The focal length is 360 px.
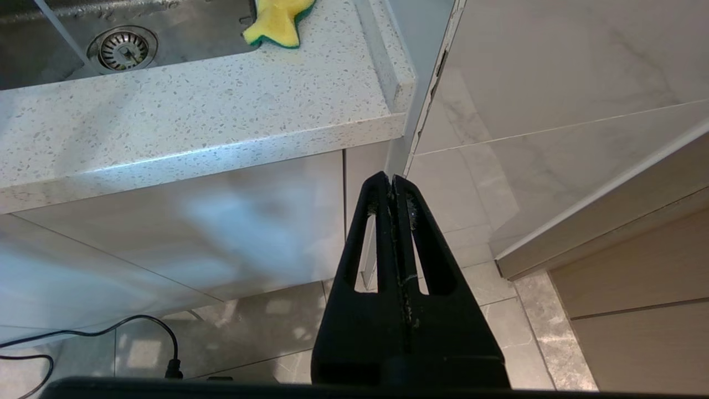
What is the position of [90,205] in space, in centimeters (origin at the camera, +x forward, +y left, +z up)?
(35.3, 26.7, -0.5)

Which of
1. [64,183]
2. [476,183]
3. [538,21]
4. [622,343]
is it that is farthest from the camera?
[622,343]

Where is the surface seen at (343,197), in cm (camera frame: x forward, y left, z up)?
(46.9, 1.8, 0.5)

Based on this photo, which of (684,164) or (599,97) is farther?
(684,164)

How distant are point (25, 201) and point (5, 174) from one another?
25mm

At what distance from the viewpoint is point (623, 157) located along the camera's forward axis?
1.477ft

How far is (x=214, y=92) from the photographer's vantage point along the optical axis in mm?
304

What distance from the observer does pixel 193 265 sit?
1.998 ft

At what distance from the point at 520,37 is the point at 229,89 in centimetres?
22.8

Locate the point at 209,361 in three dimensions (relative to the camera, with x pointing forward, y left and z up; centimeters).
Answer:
(90.7, 38.0, -41.3)

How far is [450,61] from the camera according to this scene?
0.225 m

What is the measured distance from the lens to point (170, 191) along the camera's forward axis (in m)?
0.360

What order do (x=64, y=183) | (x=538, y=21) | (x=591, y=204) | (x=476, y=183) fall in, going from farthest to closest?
1. (x=591, y=204)
2. (x=476, y=183)
3. (x=64, y=183)
4. (x=538, y=21)

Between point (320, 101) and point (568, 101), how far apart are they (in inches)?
8.23

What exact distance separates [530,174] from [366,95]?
25.9 cm

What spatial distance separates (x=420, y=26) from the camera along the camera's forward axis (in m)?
0.234

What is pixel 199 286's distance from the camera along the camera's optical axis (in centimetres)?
74.9

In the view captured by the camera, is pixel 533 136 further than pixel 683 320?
No

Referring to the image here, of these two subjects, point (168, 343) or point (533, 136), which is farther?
point (168, 343)

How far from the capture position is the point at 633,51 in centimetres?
25.4

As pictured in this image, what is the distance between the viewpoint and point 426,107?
26.4 cm

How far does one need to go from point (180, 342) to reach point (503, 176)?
0.891m

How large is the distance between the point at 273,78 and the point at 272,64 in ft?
0.057
